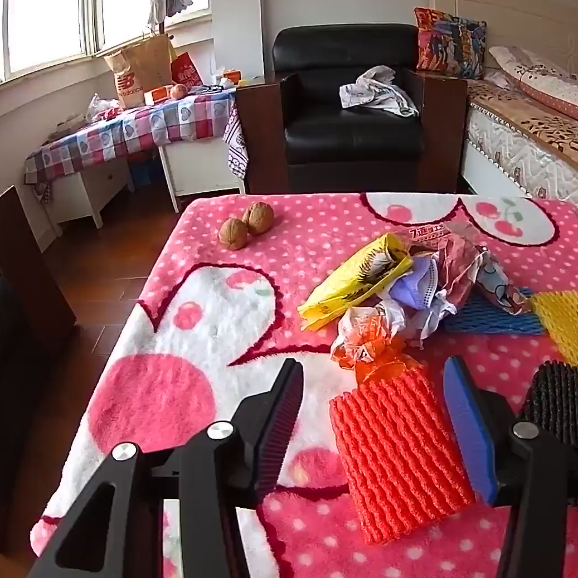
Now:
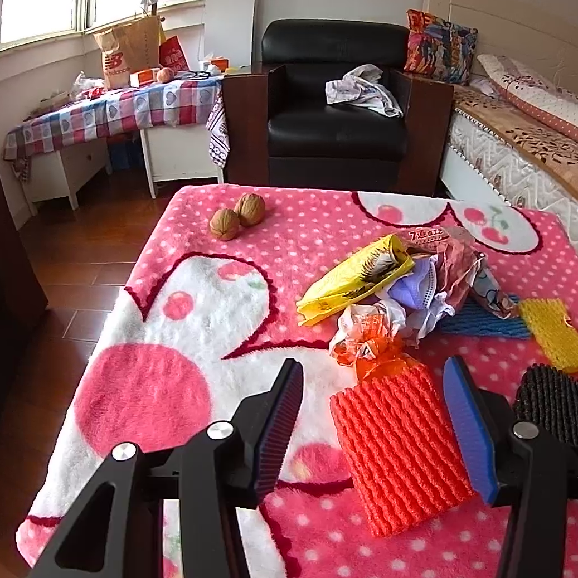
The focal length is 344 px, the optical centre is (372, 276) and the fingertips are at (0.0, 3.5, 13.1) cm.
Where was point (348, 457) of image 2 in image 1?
[344, 462]
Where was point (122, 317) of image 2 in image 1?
[134, 329]
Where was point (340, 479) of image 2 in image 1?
[338, 484]
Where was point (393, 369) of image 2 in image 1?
[393, 372]
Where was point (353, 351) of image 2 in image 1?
[351, 355]
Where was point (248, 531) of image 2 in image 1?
[246, 534]
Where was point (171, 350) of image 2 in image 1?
[180, 359]
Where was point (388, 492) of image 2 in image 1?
[380, 498]
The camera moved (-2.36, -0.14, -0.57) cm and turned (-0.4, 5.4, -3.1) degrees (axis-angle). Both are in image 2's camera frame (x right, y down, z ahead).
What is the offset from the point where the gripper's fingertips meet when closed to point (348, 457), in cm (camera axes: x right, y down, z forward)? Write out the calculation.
Same point in image 1: (344, 462)
Lens distortion: large, but it has little effect on this depth
With the camera's turn undone = (344, 462) rotated by (0.4, -5.4, 3.1) degrees = (301, 459)
Disparity in x = 301 - 348 = -47 px
Pixels from centre = 301 - 372 = -71 px
Depth = (focal length × move right - pixels from centre × move ahead) / disparity = (344 × (-2.36) - (-71) × (-0.57)) / (-47) = (-811.84 - 40.47) / (-47) = -852.31 / (-47) = 18.1 cm
Right of the camera ≈ -1.4 cm
Down from the camera ≈ 10.6 cm
From the fingertips = (right, down, depth) - fingertips = (-1.4, 10.6, 18.1) - (0.0, 3.5, 13.1) = (-1.4, 7.1, 5.0) cm
Between the fingers? no
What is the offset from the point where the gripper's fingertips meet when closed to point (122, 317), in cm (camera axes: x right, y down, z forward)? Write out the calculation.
Same point in image 1: (134, 329)
Lens distortion: large, but it has little effect on this depth
With the camera's turn undone = (134, 329) rotated by (0.4, -5.4, 3.1) degrees = (80, 316)
Disparity in x = 80 - 122 = -42 px
Pixels from centre = 80 - 372 = -292 px
Depth = (focal length × move right - pixels from centre × move ahead) / disparity = (344 × (-2.36) - (-292) × (-0.57)) / (-42) = (-811.84 - 166.44) / (-42) = -978.28 / (-42) = 23.3 cm
Right of the camera ≈ -21.1 cm
Down from the camera ≈ 3.5 cm
From the fingertips = (right, down, depth) - fingertips = (-21.1, 3.5, 23.3) - (0.0, 3.5, 13.1) = (-21.1, 0.0, 10.2) cm
Between the fingers? no
